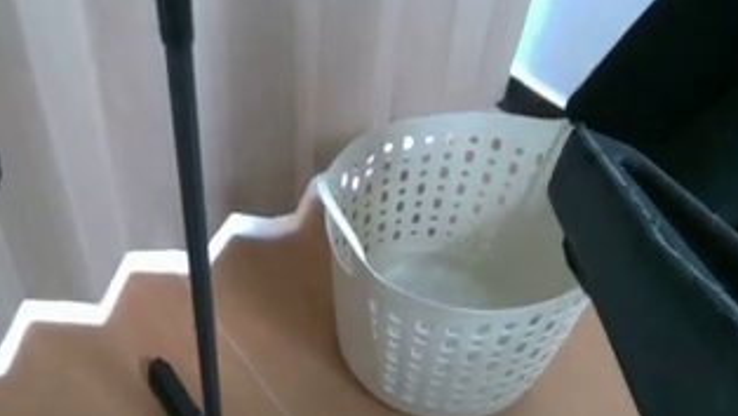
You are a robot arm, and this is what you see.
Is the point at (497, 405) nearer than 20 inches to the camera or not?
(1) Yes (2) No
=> 2
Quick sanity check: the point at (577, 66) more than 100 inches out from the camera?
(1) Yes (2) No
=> 2
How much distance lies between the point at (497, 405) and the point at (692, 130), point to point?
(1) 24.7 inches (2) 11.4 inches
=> 1
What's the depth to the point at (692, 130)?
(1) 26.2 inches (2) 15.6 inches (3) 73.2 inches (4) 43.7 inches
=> 1
